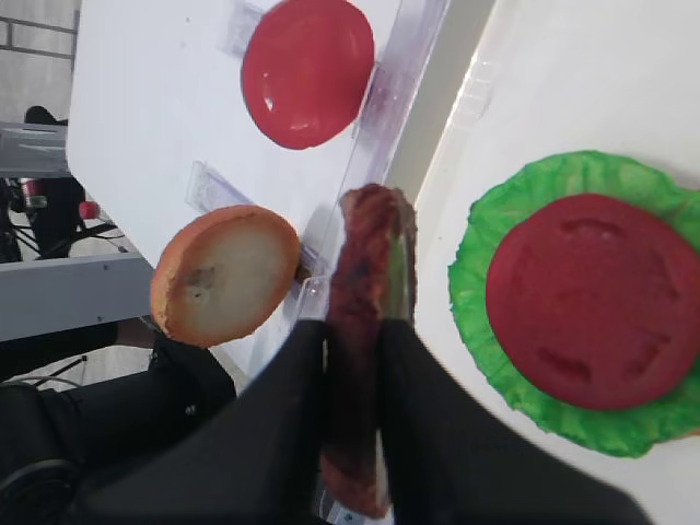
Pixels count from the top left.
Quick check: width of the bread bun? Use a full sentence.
The physical width of the bread bun comes out to 4 inches.
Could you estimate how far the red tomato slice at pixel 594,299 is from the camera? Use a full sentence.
The scene depth at the red tomato slice at pixel 594,299 is 8 inches.
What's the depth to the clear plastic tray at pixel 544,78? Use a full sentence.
Measured from the camera, the clear plastic tray at pixel 544,78 is 10 inches away.
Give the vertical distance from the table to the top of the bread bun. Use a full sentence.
The top of the bread bun is 4 inches above the table.
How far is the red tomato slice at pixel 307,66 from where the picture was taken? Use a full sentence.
In camera coordinates, the red tomato slice at pixel 307,66 has a depth of 11 inches.
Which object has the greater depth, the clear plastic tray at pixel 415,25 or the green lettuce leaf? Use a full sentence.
Of the clear plastic tray at pixel 415,25 and the green lettuce leaf, the more distant from the viewpoint is the clear plastic tray.
